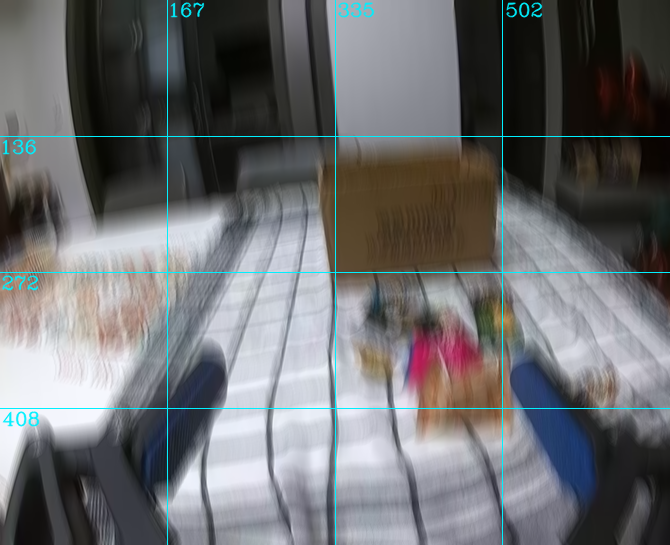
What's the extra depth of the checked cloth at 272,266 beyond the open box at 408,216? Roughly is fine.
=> 0.14m.
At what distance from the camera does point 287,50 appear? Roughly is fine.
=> 1.49m.
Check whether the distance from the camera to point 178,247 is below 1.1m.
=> Yes.
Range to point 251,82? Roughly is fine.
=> 3.30m.
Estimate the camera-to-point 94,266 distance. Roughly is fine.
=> 0.67m.
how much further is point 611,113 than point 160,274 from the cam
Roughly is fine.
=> 1.25m.
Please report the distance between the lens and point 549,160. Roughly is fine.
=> 2.34m.
